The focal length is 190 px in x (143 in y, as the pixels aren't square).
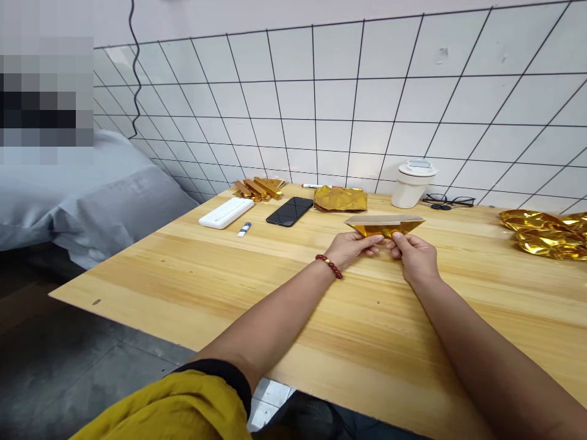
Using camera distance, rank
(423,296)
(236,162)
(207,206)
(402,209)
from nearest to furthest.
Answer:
1. (423,296)
2. (402,209)
3. (207,206)
4. (236,162)

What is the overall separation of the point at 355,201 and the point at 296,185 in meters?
0.239

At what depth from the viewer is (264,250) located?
425 mm

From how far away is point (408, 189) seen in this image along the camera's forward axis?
18.41 inches

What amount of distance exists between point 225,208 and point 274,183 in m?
0.257

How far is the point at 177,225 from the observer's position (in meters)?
0.550

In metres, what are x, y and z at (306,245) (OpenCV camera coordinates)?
(0.031, 0.077, 0.431)

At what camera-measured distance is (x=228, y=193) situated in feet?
2.255

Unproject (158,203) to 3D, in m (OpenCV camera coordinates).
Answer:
(-0.414, -0.067, 0.672)

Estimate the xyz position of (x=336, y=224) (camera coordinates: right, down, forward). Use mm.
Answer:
(112, 16, 481)

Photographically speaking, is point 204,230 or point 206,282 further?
point 204,230

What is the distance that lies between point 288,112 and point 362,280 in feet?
1.878

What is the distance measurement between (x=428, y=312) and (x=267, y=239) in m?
0.351

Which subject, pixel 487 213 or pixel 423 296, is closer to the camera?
pixel 423 296

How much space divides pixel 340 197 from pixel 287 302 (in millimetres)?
416

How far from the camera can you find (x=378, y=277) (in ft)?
1.122

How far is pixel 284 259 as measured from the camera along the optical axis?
39.5cm

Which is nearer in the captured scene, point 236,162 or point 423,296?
point 423,296

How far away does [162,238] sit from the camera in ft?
1.674

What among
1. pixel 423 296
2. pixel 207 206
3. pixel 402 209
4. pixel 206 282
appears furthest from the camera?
pixel 207 206

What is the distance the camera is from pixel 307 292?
291 millimetres

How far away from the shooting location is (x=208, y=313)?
1.093 feet

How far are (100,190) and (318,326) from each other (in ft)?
2.146
